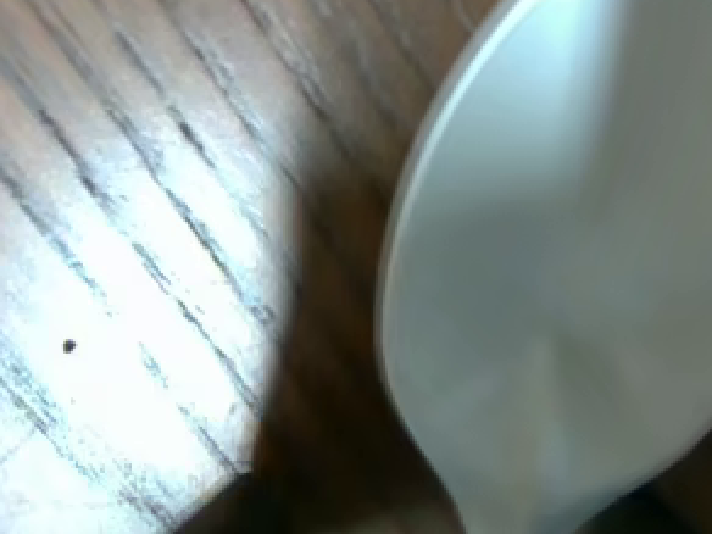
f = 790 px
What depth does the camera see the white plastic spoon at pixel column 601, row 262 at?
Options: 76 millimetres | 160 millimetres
76 millimetres
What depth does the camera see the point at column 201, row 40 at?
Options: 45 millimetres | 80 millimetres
80 millimetres
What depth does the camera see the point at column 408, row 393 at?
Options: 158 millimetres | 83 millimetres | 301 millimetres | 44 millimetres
83 millimetres
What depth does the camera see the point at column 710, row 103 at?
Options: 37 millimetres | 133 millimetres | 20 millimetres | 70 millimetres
70 millimetres
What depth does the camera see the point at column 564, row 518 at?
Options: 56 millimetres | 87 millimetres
87 millimetres
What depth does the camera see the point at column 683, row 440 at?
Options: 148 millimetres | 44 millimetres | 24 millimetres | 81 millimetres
81 millimetres
